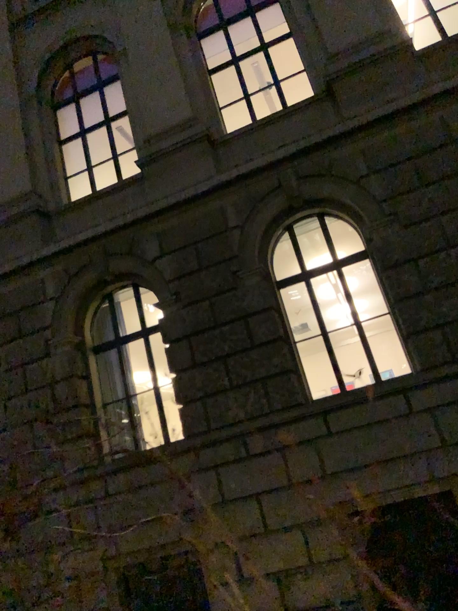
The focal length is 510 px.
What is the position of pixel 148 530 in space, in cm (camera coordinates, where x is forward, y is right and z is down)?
(148, -23, 67)

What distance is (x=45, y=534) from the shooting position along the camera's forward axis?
1.39 metres

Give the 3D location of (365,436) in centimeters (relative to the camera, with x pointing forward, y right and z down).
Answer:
(116, 31, 31)

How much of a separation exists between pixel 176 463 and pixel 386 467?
0.61 m

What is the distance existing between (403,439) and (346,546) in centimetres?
39

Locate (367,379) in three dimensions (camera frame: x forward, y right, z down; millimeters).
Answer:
(1480, 404, 233)

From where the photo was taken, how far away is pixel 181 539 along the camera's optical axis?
1.44 metres

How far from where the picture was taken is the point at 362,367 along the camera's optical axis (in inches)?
57.3

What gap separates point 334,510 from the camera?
97cm

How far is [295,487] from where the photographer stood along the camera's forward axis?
1.16 m

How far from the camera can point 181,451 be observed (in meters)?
1.33

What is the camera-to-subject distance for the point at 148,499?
1434 mm

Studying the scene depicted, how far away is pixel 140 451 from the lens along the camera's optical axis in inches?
53.3

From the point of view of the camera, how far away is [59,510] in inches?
55.2
